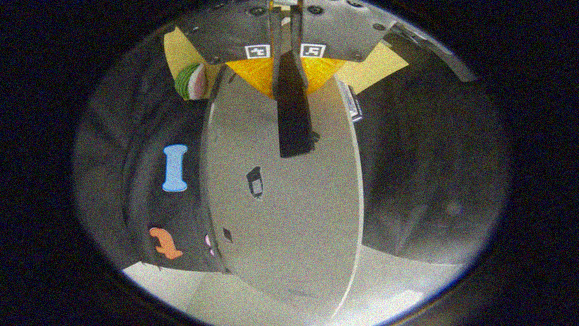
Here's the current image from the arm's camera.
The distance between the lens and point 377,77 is 0.609 m.
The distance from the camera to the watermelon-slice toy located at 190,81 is 0.457 m.
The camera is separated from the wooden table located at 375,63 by 0.492 m.
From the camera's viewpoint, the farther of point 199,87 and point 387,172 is point 387,172.
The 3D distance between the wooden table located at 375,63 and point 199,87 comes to 0.881 m.
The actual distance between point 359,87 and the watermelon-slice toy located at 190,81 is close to 0.927 m.
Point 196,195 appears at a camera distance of 0.615 m.
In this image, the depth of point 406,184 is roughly 0.655 m.
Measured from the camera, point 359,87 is 0.748 m away.
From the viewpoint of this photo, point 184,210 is 0.559 m away.
